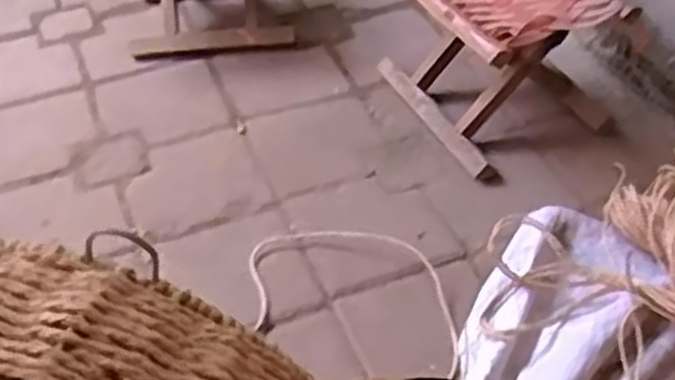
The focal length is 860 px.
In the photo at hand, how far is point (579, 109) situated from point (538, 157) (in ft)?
0.468

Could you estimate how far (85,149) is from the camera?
1405mm

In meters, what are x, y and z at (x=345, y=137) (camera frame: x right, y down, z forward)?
(0.013, -0.084, 1.387)

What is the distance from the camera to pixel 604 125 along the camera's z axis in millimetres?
1376

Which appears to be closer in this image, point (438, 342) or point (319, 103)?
point (438, 342)

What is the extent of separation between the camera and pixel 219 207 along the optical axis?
128.5 cm

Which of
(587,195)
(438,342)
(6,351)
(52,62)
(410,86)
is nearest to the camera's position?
(6,351)

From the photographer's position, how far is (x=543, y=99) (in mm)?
1423

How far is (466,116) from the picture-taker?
1331 mm

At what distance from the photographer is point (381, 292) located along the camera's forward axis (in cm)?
114.2

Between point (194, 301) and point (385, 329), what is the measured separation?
2.422ft

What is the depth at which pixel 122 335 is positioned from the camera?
1.137 feet

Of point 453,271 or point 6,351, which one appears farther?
point 453,271

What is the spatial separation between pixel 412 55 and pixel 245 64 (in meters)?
0.296

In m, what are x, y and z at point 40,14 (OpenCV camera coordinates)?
(-0.556, -0.331, 1.704)

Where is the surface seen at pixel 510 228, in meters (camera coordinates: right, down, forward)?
(0.243, 0.054, 1.186)

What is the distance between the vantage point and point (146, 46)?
1.586m

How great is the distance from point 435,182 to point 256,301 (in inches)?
13.36

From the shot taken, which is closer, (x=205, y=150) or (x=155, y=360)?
(x=155, y=360)

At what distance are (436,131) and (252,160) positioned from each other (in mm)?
292

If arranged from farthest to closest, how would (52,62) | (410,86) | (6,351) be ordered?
(52,62) → (410,86) → (6,351)

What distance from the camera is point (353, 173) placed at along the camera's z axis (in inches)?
52.36

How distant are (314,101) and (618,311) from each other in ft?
2.141
